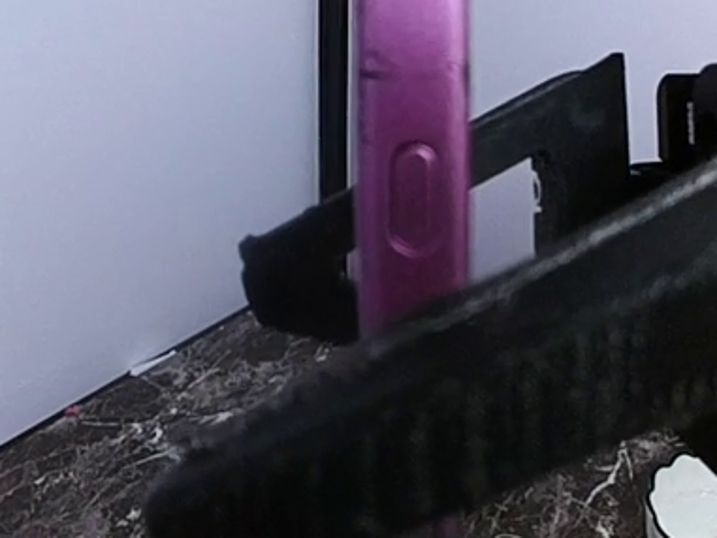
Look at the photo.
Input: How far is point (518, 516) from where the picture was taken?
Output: 51cm
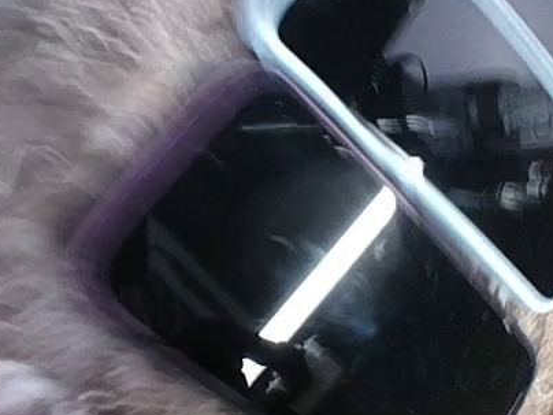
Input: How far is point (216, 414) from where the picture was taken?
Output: 12cm
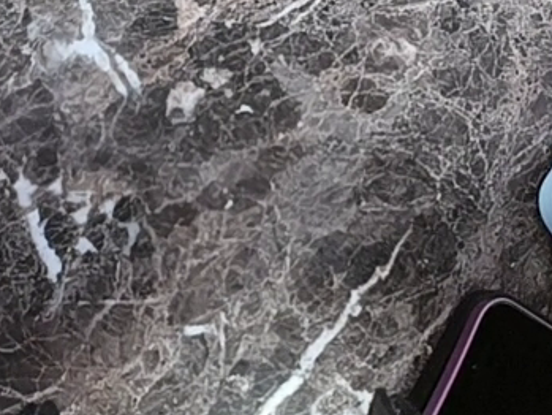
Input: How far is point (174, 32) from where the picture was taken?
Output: 19cm
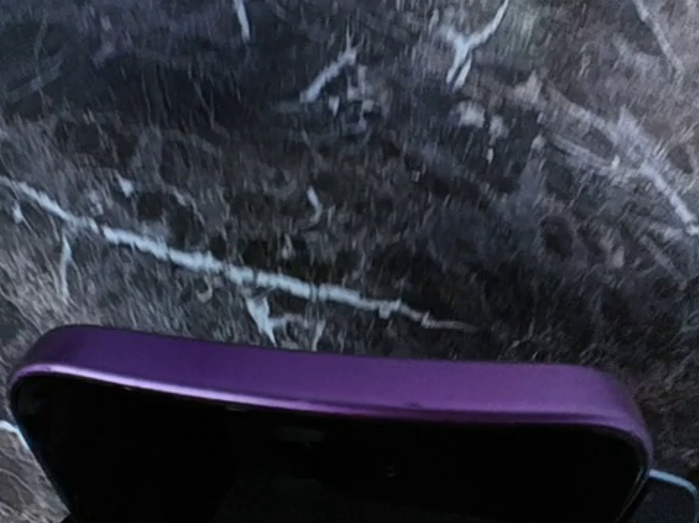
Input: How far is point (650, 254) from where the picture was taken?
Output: 20cm
